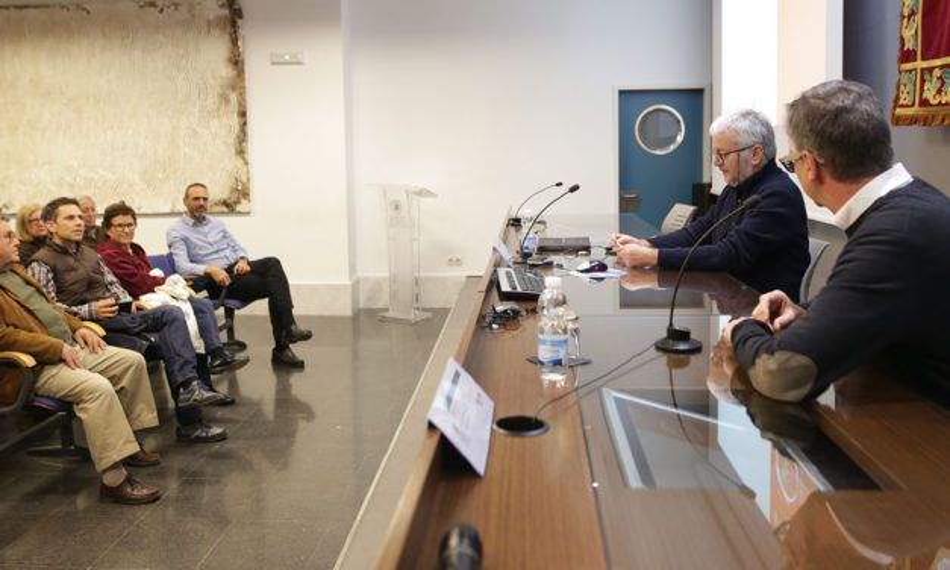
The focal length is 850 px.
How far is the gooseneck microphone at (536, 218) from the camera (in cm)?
405.5
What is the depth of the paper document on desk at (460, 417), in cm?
137.6
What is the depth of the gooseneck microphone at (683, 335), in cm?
208.4
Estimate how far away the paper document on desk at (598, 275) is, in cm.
339.3
